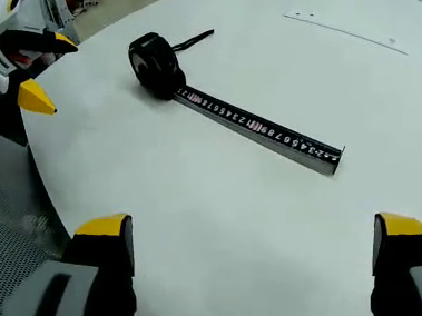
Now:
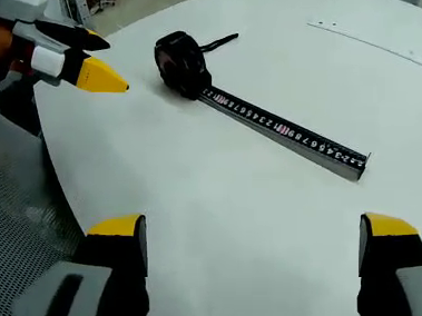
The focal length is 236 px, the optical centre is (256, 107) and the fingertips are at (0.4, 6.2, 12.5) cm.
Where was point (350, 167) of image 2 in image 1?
[323, 162]
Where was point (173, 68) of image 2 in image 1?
[146, 70]
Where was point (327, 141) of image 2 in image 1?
[300, 136]
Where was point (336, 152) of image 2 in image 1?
[310, 147]
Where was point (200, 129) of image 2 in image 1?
[177, 130]
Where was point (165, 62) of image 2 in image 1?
[138, 65]
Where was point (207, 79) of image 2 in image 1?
[181, 79]
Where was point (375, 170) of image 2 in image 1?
[350, 164]
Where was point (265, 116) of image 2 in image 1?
[238, 113]
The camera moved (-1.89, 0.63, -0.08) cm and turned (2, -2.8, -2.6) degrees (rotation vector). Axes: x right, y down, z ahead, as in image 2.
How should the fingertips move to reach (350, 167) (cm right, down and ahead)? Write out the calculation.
In image 1: (323, 162)
Lens distortion: too large to triangulate
Depth by eye ≈ 22.3 cm
Right of the camera ≈ 9.7 cm
Down from the camera ≈ 6.3 cm
Offset = (right, down, depth) - fingertips = (9.7, 6.3, 22.3) - (0.4, 6.2, 12.5) = (9.3, 0.1, 9.8) cm
Between the fingers? no
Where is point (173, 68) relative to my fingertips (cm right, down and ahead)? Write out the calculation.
In image 1: (146, 70)
Lens distortion: too large to triangulate
Depth by eye ≈ 31.2 cm
Right of the camera ≈ -11.6 cm
Down from the camera ≈ -5.4 cm
Offset = (right, down, depth) - fingertips = (-11.6, -5.4, 31.2) - (0.4, 6.2, 12.5) = (-12.0, -11.6, 18.7) cm
Between the fingers? no
